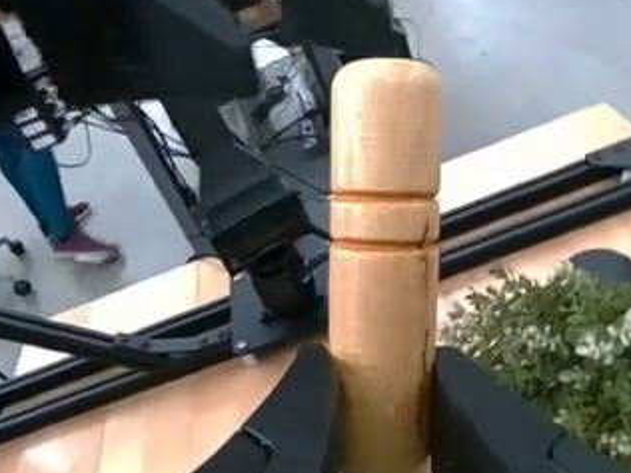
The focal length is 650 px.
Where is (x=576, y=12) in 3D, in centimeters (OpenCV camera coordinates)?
(112.2, -95.8, 280.4)

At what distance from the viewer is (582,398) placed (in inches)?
12.92

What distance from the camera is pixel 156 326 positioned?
26.18 inches

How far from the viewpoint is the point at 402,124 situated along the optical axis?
0.316ft

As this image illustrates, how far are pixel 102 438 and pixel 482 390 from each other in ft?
1.919

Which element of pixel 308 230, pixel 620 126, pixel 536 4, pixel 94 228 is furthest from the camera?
pixel 536 4

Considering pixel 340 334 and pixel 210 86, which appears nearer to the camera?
pixel 340 334

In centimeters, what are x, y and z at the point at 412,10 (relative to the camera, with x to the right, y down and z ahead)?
(52.1, -120.1, 351.2)

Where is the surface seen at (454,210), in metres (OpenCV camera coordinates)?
(0.139, -0.025, 0.647)

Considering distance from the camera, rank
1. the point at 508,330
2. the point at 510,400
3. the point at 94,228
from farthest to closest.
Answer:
the point at 94,228, the point at 508,330, the point at 510,400

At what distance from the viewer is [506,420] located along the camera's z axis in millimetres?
77

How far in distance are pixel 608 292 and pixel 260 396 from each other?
12.68 inches

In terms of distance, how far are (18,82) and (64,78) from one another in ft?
0.077

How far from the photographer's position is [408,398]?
97 mm

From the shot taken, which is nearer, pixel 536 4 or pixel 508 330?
pixel 508 330

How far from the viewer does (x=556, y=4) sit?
9.637 feet

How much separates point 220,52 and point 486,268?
49.7 cm

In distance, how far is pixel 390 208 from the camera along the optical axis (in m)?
0.097

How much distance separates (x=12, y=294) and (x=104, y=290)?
1.555 feet

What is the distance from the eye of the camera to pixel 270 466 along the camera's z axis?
65mm

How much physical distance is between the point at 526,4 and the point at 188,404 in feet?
9.648

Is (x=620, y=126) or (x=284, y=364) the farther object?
(x=620, y=126)

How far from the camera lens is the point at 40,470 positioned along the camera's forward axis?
1.959 feet
